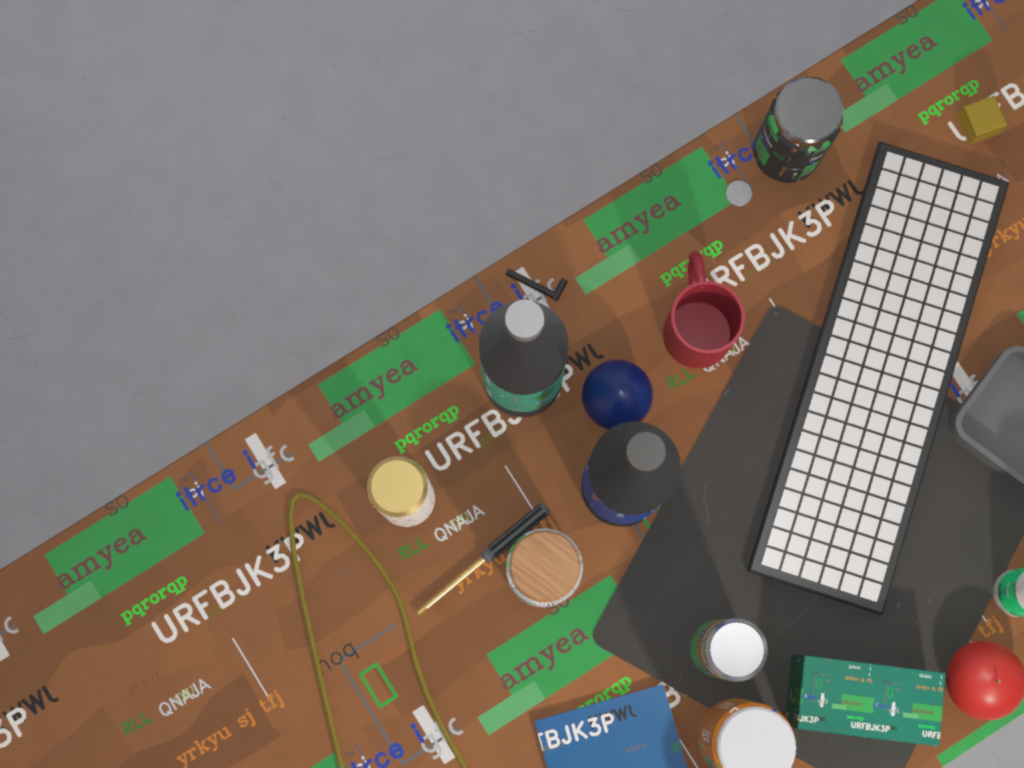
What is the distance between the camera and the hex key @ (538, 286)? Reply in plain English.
Roughly 1.60 m from the viewpoint.
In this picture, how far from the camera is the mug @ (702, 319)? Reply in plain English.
Approximately 1.60 m.
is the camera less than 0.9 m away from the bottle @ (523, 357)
no
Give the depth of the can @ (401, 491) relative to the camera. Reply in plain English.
1.44 m from the camera.
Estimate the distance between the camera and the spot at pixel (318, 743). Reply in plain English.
Somewhere near 1.54 m.
